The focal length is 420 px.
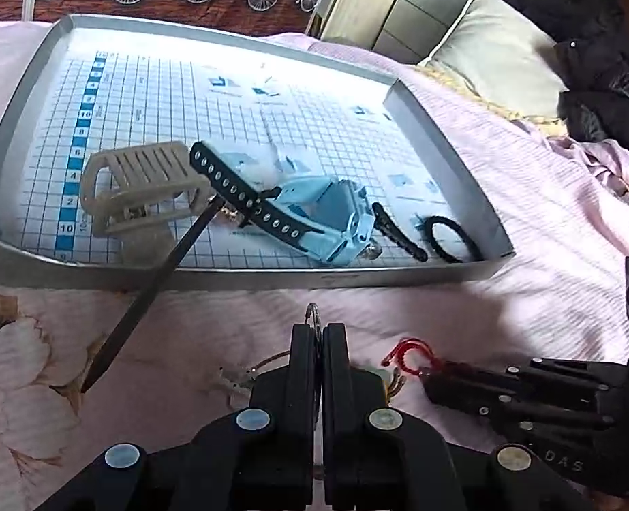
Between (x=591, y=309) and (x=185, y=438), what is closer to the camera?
(x=185, y=438)

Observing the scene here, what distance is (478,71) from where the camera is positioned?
0.77m

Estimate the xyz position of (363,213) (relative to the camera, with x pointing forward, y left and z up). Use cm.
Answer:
(23.4, -2.8, 2.3)

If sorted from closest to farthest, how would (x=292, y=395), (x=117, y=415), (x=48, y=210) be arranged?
1. (x=292, y=395)
2. (x=117, y=415)
3. (x=48, y=210)

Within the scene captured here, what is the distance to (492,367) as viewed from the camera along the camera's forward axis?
254mm

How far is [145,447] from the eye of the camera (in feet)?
0.49

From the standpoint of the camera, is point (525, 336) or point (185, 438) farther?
point (525, 336)

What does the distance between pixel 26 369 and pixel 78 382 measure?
0.02 metres

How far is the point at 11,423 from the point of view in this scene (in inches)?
4.89

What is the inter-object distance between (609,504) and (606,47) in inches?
36.34

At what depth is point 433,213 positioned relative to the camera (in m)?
0.34

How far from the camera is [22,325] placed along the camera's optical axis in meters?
0.15

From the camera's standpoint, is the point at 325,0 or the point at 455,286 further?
the point at 325,0

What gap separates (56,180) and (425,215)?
0.904 feet

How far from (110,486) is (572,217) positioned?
0.48 meters

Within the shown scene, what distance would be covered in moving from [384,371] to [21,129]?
258mm

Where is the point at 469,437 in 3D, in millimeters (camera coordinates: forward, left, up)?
(210, -87, -104)

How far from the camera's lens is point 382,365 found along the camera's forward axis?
0.22 meters

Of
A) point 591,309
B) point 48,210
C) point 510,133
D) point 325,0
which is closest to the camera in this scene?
point 48,210

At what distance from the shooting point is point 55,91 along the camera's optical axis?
0.822 ft

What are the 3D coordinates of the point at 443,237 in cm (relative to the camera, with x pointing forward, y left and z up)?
(32.8, -10.4, 1.4)

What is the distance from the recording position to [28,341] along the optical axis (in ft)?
0.49

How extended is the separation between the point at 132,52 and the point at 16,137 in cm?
16.4
